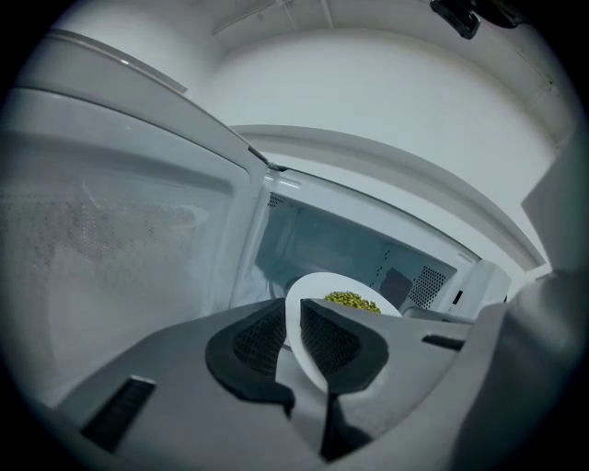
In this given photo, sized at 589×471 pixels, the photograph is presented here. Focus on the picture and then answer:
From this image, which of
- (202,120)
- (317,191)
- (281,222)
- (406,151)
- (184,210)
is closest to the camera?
(202,120)

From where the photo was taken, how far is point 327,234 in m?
0.417

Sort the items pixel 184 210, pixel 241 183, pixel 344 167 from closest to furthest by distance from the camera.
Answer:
pixel 184 210 → pixel 241 183 → pixel 344 167

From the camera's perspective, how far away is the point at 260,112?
0.879 m

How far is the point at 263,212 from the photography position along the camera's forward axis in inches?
6.68

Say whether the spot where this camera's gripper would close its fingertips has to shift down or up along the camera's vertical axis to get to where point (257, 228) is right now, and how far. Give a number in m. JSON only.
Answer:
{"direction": "up", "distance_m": 0.060}

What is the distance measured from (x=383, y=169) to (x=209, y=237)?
3.274ft

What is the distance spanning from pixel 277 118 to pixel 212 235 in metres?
1.105

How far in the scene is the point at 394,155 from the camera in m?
0.656

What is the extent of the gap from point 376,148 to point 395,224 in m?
0.829

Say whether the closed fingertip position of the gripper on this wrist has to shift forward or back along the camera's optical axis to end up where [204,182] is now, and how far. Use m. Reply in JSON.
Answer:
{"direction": "back", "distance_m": 0.022}

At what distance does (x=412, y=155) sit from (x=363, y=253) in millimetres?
685

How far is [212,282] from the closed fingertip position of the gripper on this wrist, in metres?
0.104

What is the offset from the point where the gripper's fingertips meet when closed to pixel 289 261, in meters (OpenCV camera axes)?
(-0.022, 0.035, 0.322)

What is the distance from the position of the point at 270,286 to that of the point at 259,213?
0.546ft

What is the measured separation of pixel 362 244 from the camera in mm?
394

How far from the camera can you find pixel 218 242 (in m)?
0.127

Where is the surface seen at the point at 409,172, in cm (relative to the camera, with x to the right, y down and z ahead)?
(73.9, -39.1, 68.9)

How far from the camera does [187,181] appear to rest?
75mm

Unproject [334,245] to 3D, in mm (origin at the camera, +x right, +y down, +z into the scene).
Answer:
(125, 35, 417)

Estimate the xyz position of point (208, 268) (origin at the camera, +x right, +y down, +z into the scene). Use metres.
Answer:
(-0.088, 0.036, 0.127)

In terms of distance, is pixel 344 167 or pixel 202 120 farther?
pixel 344 167

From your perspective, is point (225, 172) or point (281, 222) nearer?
point (225, 172)

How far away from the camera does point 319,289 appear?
0.145 metres

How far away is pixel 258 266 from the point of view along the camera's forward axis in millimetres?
283

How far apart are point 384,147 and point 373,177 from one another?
194 mm

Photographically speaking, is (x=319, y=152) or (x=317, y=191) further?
(x=319, y=152)
